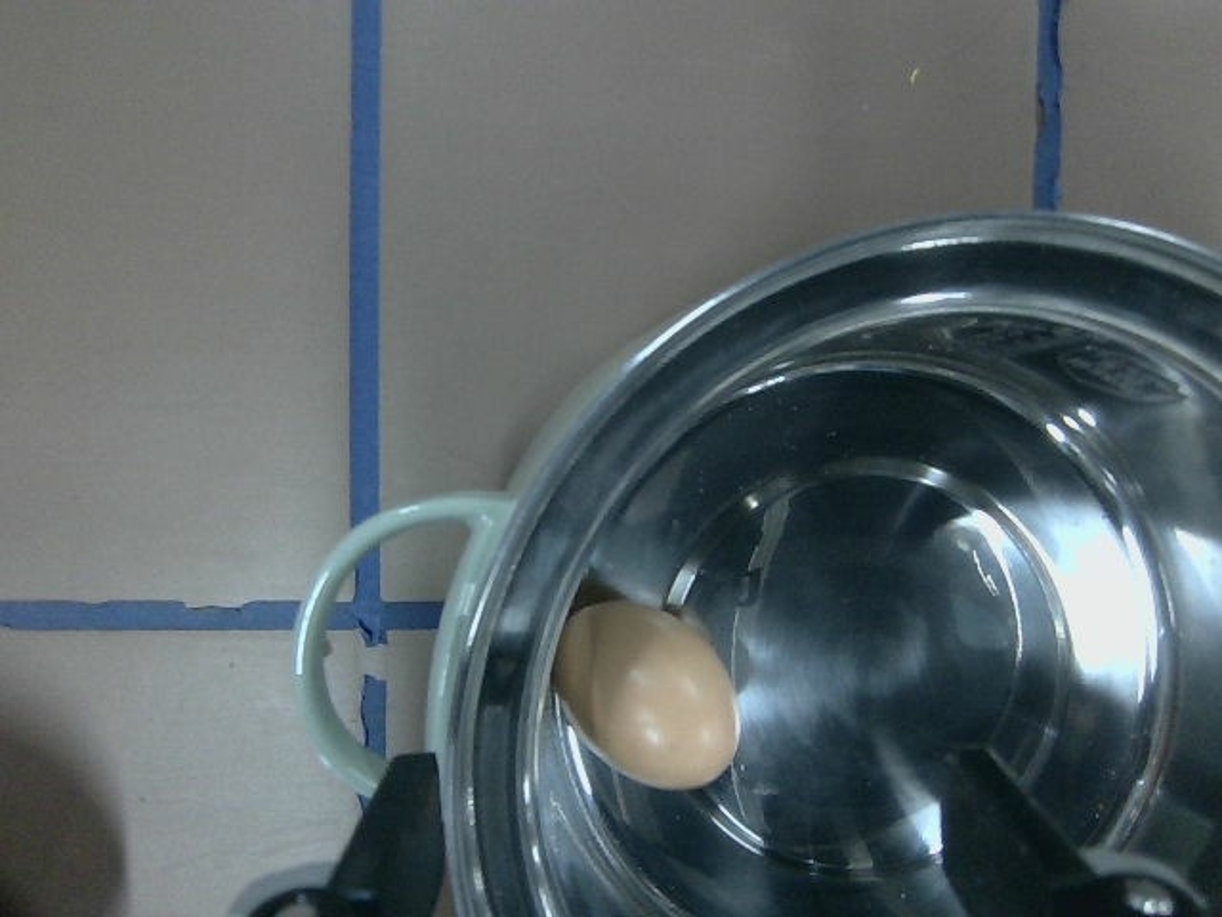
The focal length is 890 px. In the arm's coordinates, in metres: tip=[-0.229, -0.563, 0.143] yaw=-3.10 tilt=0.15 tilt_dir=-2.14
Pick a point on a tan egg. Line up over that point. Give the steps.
Tan egg: at (642, 682)
Going straight down, the gripper lands at: (640, 680)
Error right in the image ≈ 0.000 m
Error up in the image ≈ -0.001 m
Image right, in the arm's axes = (cos(yaw), sin(yaw)) = (cos(-3.10), sin(-3.10)) = (-0.999, -0.042)
Image up, in the arm's axes = (-sin(yaw), cos(yaw)) = (0.042, -0.999)
Move = error right × image right + error up × image up = 0.000 × (-0.999, -0.042) + (-0.001) × (0.042, -0.999) = (0.000, 0.001) m
Target = tip + move = (-0.229, -0.563) + (0.000, 0.001) = (-0.229, -0.562) m
Distance to move = √(0.000² + 0.001²) = 0.001 m
Lined up to begin with (within 0.02 m)? 0.001 < 0.02, so yes
